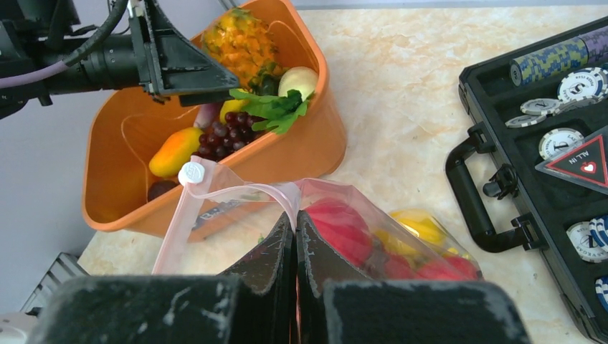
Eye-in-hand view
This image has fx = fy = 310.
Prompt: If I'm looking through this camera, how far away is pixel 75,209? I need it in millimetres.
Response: Approximately 669 mm

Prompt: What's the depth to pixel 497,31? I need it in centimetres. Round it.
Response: Approximately 48 cm

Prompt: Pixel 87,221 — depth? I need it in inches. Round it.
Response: Approximately 16 in

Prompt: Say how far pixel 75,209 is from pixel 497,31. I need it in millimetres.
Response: Approximately 876 mm

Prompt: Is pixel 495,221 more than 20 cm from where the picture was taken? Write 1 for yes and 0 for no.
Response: 1

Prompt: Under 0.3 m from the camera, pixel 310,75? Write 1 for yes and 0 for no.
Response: 0

